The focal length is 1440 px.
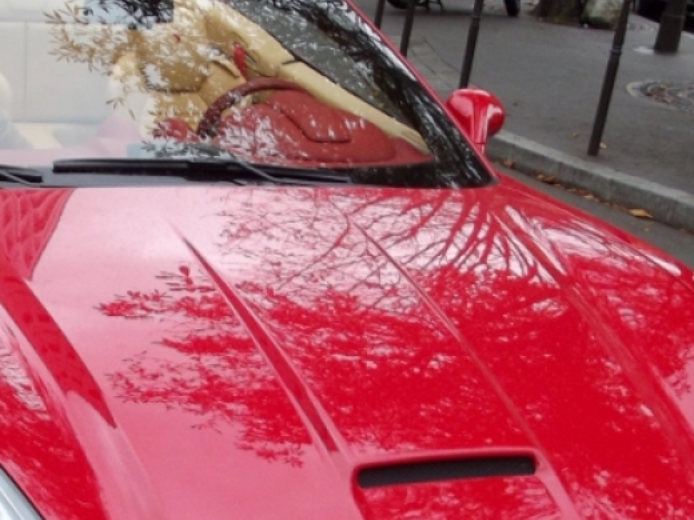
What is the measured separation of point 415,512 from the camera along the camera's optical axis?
219cm

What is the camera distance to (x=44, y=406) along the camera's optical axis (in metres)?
2.25

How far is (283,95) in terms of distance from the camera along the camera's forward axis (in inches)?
144

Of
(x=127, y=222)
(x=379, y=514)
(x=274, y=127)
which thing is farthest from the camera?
(x=274, y=127)

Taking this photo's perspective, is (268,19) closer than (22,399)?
No

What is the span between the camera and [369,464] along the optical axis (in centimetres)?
225

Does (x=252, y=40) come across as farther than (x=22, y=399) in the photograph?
Yes

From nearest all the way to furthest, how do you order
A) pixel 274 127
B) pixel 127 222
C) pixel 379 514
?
pixel 379 514 → pixel 127 222 → pixel 274 127

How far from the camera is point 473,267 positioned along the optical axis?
3.02 metres

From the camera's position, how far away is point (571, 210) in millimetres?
3681

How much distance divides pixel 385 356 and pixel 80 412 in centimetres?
58

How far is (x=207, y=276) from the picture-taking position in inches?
108

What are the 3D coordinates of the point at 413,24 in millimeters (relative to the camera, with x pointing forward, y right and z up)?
(15127, 658, 2390)

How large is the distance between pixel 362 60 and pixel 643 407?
1611 millimetres

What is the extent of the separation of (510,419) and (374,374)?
24cm

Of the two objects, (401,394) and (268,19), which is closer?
(401,394)

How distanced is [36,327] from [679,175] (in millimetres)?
6893

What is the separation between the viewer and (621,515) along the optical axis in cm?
231

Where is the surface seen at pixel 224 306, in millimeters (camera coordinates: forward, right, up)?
(2649, -225, -85)

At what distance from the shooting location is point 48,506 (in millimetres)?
2048

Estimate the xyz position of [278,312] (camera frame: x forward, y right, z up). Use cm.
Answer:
(265, -13, -10)

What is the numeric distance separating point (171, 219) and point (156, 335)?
1.70 feet

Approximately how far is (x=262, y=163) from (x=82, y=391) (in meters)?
1.17
